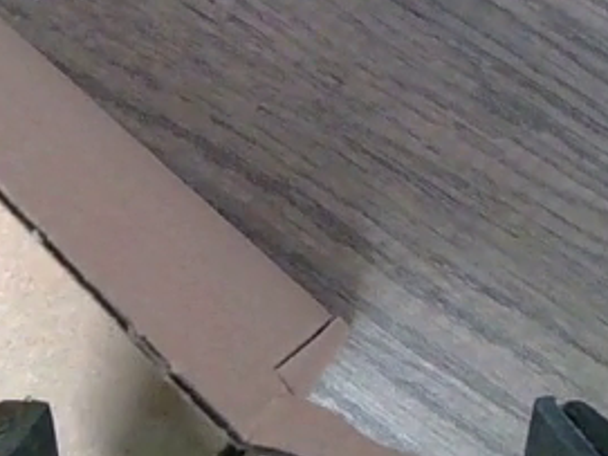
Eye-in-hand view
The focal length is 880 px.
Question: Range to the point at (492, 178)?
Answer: about 9.6in

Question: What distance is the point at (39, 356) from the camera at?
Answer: about 4.5in

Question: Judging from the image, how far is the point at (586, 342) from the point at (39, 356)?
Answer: about 6.6in

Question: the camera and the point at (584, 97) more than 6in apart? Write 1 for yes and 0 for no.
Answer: 1

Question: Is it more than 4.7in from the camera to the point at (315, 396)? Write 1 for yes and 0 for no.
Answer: 1

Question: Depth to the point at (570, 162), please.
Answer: about 9.5in

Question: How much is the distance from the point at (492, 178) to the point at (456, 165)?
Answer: about 0.4in

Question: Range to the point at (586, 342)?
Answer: about 9.4in

